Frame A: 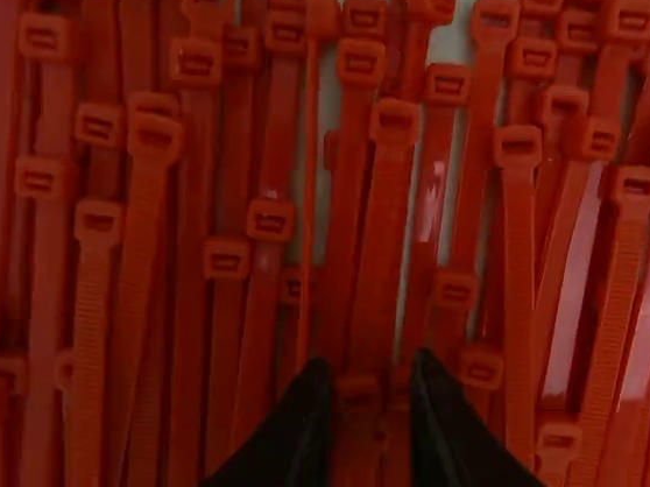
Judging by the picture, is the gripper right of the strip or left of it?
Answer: right
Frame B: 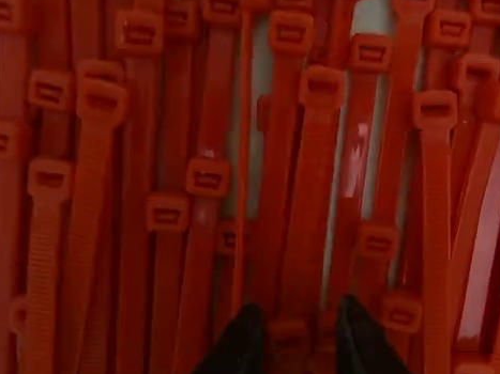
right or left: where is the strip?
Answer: left
